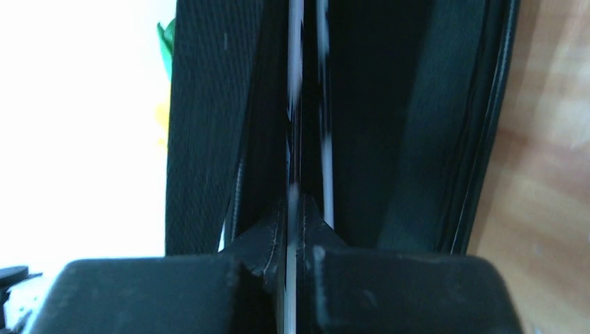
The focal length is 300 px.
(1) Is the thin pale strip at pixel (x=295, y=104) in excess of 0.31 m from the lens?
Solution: no
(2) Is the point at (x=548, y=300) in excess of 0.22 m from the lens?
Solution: no
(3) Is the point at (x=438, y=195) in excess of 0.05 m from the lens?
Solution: yes
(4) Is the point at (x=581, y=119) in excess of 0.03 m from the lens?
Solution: yes
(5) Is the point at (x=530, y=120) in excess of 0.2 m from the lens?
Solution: no
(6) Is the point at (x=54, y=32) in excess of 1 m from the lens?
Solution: no
